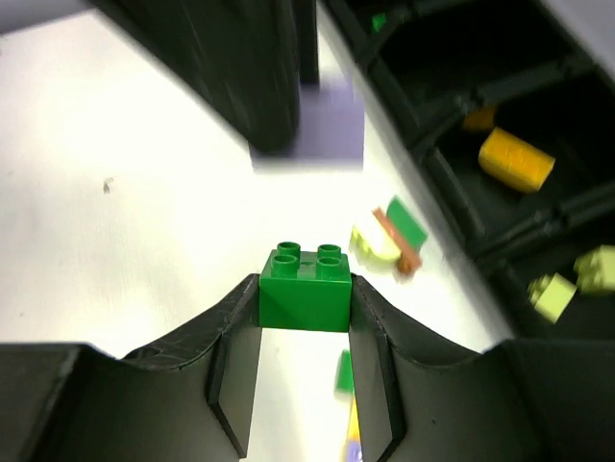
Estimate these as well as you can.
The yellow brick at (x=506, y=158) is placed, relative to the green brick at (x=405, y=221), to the right in this shot.
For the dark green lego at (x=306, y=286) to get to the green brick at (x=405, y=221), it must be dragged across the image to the right.
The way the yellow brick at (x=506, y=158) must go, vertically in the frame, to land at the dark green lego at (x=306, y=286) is down.
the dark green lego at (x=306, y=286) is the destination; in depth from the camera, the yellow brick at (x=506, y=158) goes closer
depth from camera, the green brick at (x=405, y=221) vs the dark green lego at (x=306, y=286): farther
